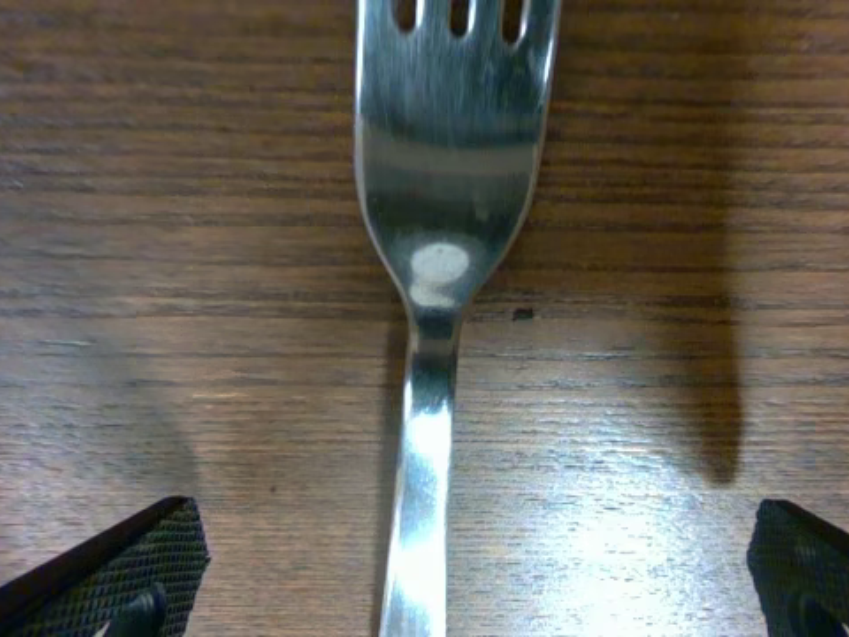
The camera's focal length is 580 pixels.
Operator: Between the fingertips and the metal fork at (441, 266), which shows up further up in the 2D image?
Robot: The metal fork at (441, 266)
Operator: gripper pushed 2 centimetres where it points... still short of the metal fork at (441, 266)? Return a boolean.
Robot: False
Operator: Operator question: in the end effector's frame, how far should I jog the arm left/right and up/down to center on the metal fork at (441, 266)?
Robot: Left by 0.4 centimetres, up by 4.3 centimetres
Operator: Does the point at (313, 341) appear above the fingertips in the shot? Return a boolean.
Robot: True
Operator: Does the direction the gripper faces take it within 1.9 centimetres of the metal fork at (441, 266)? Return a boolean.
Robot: False
